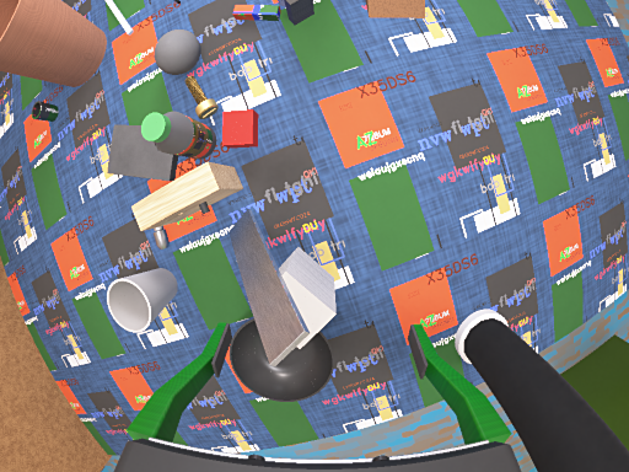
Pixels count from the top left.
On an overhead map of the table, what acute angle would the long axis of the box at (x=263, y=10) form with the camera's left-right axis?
10°
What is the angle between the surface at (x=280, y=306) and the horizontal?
57°
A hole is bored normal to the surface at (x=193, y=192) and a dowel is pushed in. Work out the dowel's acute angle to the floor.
89°
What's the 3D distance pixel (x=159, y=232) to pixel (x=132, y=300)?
4.2 inches
